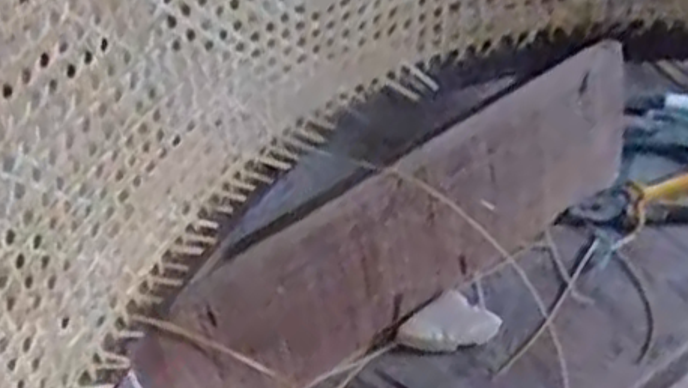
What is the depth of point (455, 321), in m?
0.78
